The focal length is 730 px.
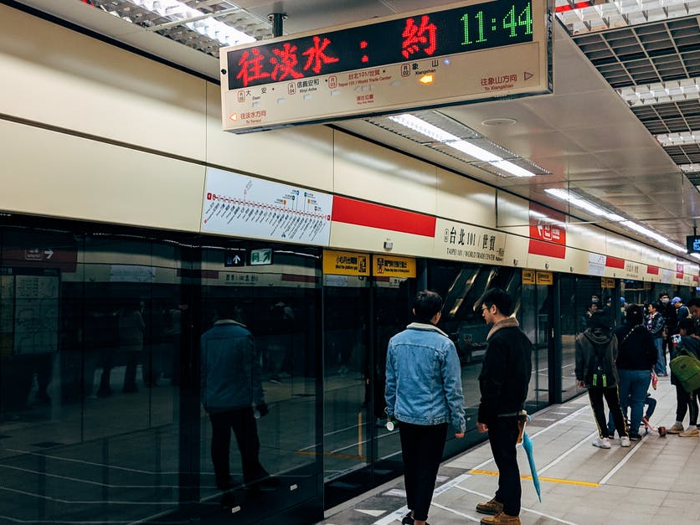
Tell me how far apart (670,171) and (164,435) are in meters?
6.44

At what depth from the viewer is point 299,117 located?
3.27 meters

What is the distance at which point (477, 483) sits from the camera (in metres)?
6.08

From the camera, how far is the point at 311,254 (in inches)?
204

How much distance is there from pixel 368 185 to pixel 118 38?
111 inches

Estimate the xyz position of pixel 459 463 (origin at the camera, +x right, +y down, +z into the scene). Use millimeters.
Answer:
(1014, 1877, 6911)

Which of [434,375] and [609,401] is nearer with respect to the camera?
[434,375]

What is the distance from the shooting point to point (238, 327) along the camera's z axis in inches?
176

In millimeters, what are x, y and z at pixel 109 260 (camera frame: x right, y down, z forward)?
(-1194, -8, 3539)

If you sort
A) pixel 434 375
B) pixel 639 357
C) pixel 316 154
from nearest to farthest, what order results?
pixel 434 375 → pixel 316 154 → pixel 639 357

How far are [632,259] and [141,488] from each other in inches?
538

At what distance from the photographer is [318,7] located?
3395mm

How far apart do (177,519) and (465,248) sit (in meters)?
4.64

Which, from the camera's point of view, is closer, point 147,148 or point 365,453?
point 147,148

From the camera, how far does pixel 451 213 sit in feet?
24.6

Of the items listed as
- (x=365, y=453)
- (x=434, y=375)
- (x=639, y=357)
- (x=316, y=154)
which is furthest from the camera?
(x=639, y=357)

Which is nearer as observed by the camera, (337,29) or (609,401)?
(337,29)

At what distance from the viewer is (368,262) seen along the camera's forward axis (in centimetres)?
622

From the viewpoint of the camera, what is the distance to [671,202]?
9.88 metres

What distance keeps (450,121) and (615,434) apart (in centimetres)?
456

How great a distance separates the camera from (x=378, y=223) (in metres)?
6.04

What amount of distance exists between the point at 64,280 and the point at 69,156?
23.0 inches

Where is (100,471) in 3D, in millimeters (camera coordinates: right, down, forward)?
(-1223, 1025, 3488)
